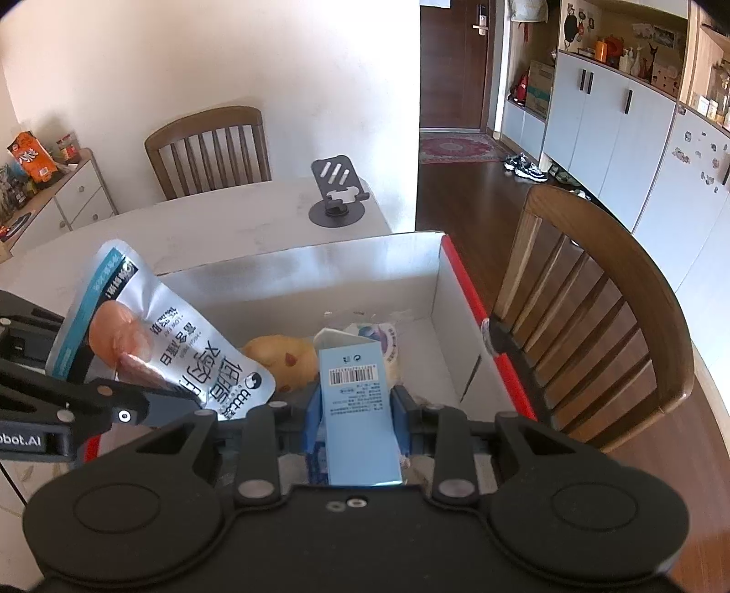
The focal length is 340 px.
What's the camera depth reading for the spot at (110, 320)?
Around 11.2 cm.
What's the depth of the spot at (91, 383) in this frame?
Around 10.0 cm.
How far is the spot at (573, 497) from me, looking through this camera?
Around 4.6 cm.
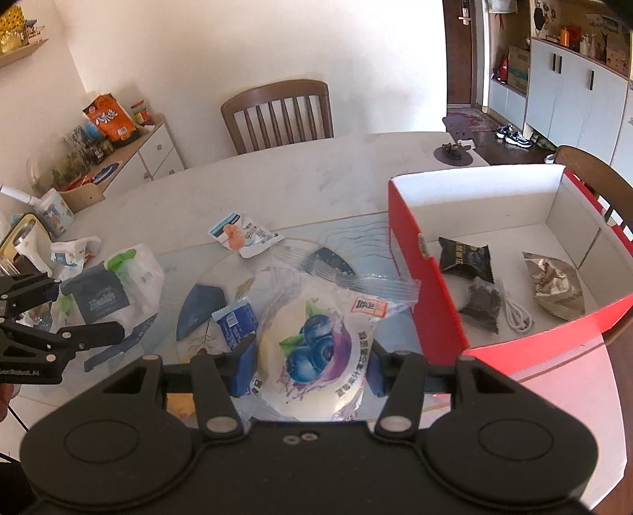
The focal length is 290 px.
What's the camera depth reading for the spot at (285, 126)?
Around 118.1 cm.
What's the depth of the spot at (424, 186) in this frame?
Around 30.8 cm.
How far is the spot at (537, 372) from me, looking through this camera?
Around 22.9 cm.
